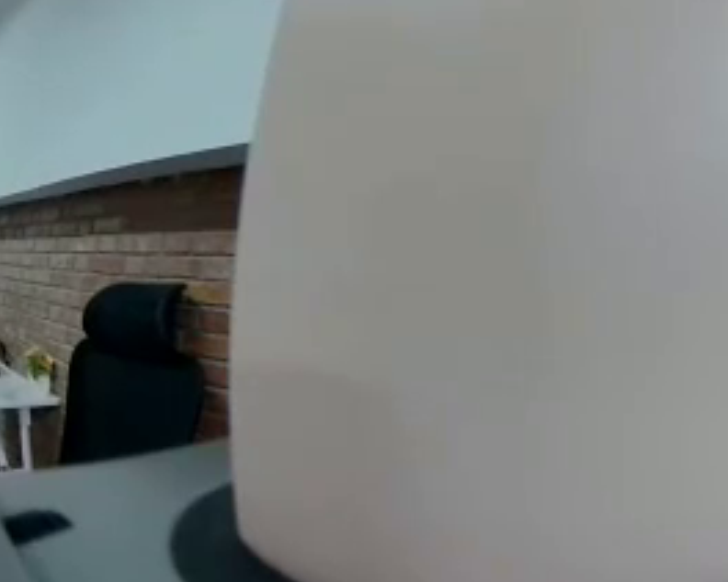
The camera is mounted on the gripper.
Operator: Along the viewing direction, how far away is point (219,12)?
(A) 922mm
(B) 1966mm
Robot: (A)
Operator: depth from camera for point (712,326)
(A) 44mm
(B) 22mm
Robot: (A)
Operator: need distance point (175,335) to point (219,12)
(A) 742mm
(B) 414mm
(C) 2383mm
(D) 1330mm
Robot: (A)
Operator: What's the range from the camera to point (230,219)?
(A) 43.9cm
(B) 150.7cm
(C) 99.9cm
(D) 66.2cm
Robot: (C)
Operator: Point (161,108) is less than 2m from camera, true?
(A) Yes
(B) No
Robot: (A)
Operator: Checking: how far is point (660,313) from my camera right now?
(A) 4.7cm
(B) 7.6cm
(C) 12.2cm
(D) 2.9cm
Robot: (A)
